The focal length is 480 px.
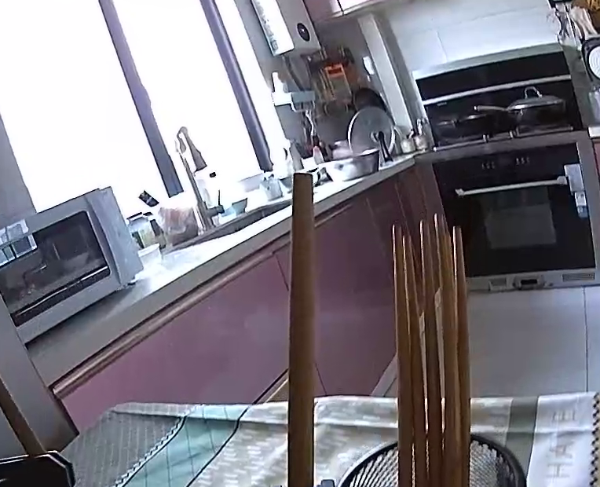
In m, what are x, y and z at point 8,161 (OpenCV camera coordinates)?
(-0.833, -0.296, 1.223)

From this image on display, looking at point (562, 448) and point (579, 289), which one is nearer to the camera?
point (562, 448)

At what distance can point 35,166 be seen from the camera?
147.0 cm

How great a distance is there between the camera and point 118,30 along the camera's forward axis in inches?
73.81

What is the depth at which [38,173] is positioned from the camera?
147.8 cm

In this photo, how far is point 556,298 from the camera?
213.9cm

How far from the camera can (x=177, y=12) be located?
88.67 inches

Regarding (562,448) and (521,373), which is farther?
(521,373)

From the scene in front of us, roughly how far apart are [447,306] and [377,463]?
0.086 meters

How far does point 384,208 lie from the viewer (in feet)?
6.781

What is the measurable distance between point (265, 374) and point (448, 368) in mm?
1015

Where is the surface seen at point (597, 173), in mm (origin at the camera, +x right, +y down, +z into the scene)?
(1384, -428, 1981)

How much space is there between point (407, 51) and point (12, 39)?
85.17 inches

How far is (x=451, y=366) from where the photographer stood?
0.709 feet

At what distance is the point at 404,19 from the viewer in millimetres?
2724

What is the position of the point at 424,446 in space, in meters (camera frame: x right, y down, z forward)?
(0.061, 0.095, 0.210)

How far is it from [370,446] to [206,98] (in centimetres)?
222.9

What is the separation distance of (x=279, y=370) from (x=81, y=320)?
0.543 metres

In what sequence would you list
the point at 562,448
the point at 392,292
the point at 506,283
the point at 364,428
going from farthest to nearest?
1. the point at 506,283
2. the point at 392,292
3. the point at 364,428
4. the point at 562,448

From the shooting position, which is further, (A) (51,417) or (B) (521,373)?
(B) (521,373)

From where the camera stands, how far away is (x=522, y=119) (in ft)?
7.293

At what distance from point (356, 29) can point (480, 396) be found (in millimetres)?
2316

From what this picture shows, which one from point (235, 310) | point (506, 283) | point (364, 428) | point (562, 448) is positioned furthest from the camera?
point (506, 283)
